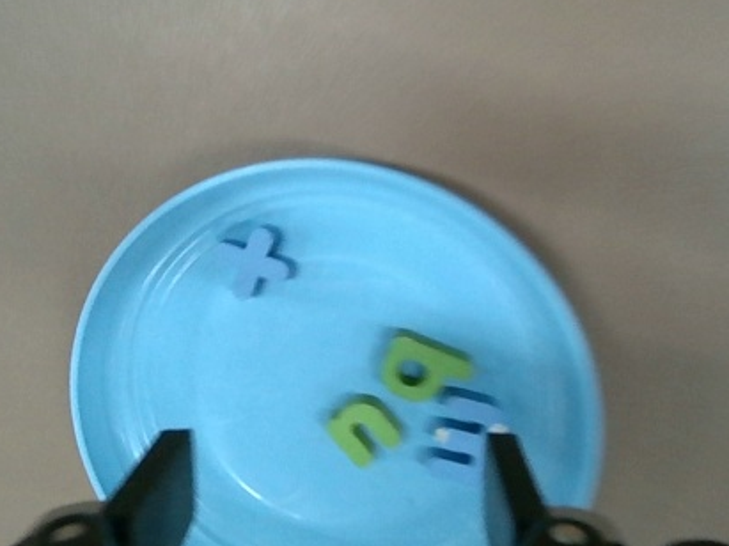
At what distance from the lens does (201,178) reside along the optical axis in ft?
0.877

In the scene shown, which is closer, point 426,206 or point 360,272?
point 426,206

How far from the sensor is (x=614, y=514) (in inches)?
11.08

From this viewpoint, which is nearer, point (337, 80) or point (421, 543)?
point (337, 80)

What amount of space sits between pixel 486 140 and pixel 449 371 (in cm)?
8.7

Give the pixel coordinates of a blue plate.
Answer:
(419,387)

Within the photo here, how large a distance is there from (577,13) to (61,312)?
0.236 m

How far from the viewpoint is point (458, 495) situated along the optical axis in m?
0.281

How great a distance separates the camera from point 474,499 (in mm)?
279

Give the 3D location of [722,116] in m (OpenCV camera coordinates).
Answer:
(0.125, -0.055, 0.233)

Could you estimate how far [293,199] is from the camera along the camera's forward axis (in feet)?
0.826

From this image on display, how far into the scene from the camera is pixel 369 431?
27.9 cm

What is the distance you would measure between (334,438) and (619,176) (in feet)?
0.489

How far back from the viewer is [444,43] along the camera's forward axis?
0.785ft

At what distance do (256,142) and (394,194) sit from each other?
5.9cm

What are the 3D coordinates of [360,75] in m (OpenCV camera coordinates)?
(-0.001, -0.072, 0.247)

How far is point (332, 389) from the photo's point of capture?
277 millimetres
